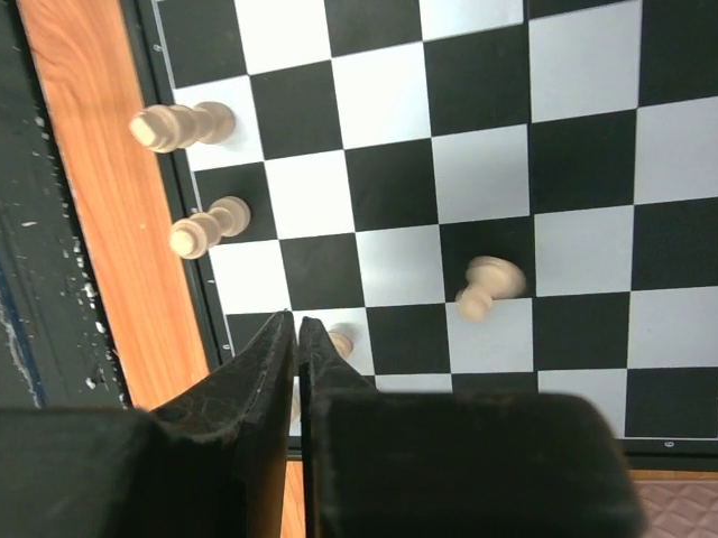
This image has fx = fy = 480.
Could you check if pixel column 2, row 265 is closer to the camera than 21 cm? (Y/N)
N.
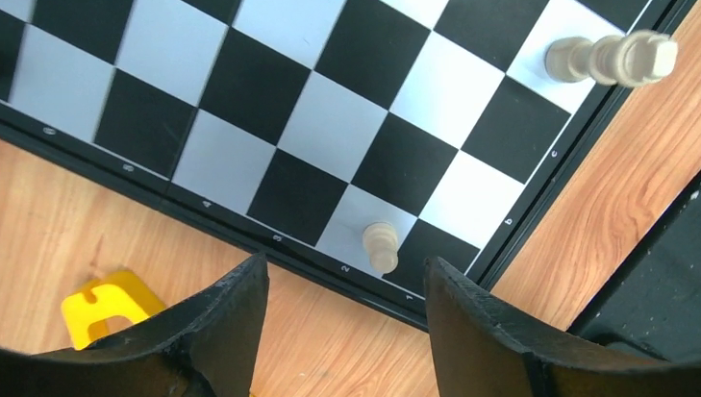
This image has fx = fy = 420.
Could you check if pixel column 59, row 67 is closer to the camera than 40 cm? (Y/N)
Y.
